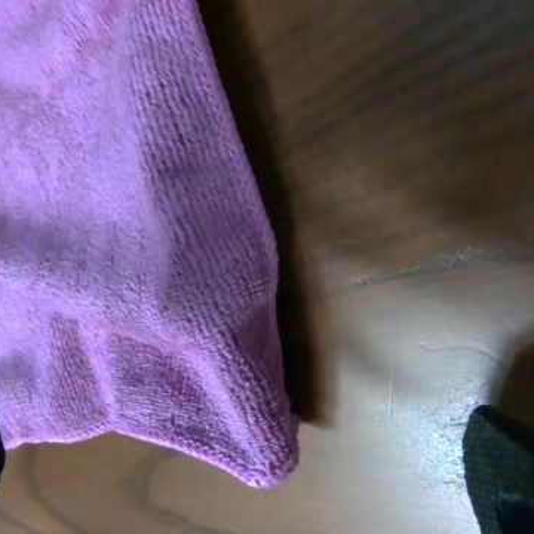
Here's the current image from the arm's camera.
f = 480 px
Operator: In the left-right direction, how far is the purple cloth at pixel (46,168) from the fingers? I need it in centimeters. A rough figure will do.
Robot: 7 to the left
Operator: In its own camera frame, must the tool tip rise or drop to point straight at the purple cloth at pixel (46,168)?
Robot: up
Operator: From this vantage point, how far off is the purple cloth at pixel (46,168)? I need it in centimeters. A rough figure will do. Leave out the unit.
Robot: 18
